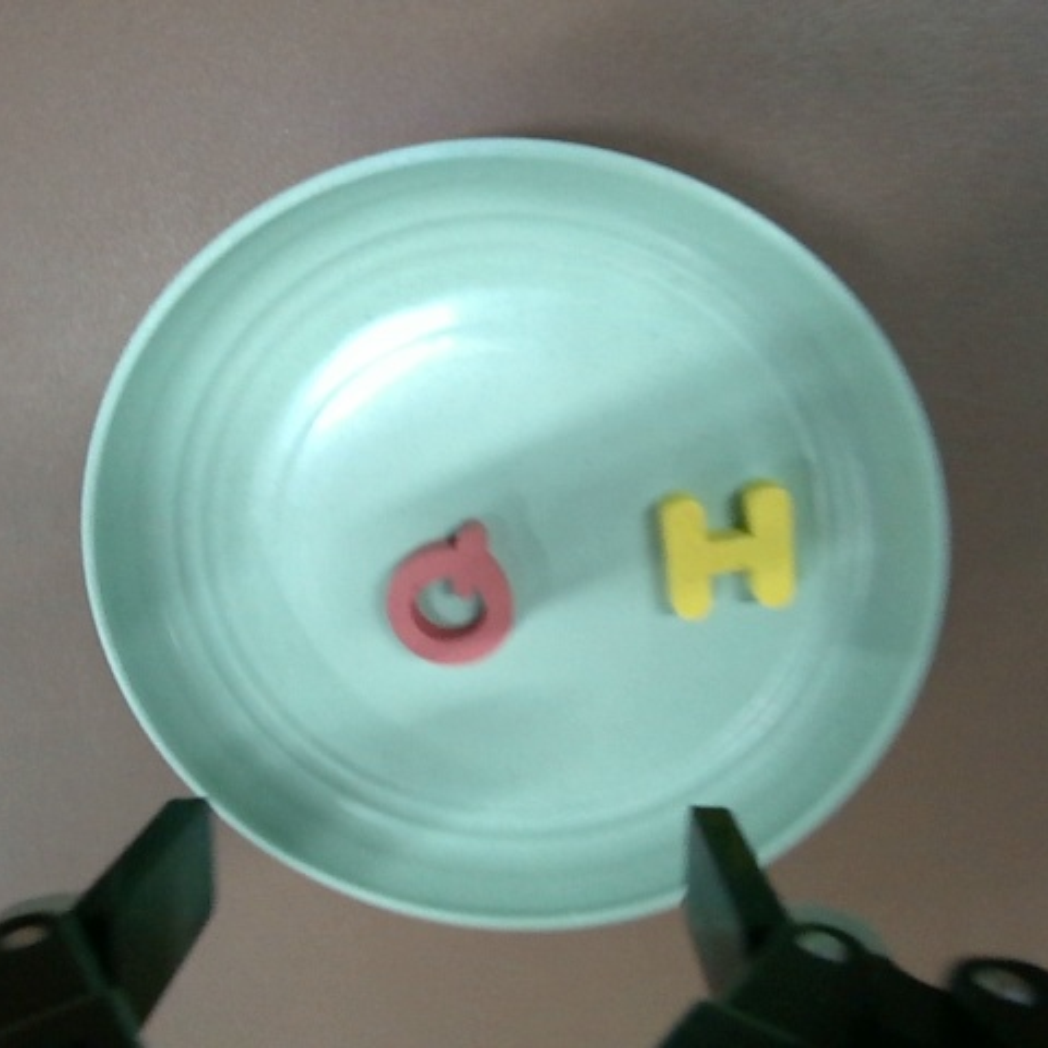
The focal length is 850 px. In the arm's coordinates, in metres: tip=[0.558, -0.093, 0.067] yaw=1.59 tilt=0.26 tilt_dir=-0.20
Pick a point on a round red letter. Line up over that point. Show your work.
Round red letter: pixel (448, 597)
Going straight down, the gripper lands at: (481, 672)
Error right in the image ≈ -0.008 m
Error up in the image ≈ 0.024 m
Image right, in the arm's axes = (cos(yaw), sin(yaw)) = (cos(1.59), sin(1.59)) = (-0.019, 1.000)
Image up, in the arm's axes = (-sin(yaw), cos(yaw)) = (-1.000, -0.019)
Move = error right × image right + error up × image up = -0.008 × (-0.019, 1.000) + 0.024 × (-1.000, -0.019) = (-0.024, -0.008) m
Goal = tip + move = (0.558, -0.093) + (-0.024, -0.008) = (0.534, -0.101) m
Distance to move = √((-0.024)² + (-0.008)²) = 0.025 m
Lined up before the move (within 0.02 m)? 0.025 ≥ 0.02, so no
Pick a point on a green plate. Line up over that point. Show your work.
Green plate: pixel (193, 656)
Going straight down, the gripper lands at: (481, 672)
Error right in the image ≈ -0.076 m
Error up in the image ≈ 0.008 m
Image right, in the arm's axes = (cos(yaw), sin(yaw)) = (cos(1.59), sin(1.59)) = (-0.019, 1.000)
Image up, in the arm's axes = (-sin(yaw), cos(yaw)) = (-1.000, -0.019)
Move = error right × image right + error up × image up = -0.076 × (-0.019, 1.000) + 0.008 × (-1.000, -0.019) = (-0.007, -0.076) m
Goal = tip + move = (0.558, -0.093) + (-0.007, -0.076) = (0.551, -0.169) m
Distance to move = √((-0.007)² + (-0.076)²) = 0.076 m
Lined up before the move (within 0.02 m)? 0.076 ≥ 0.02, so no
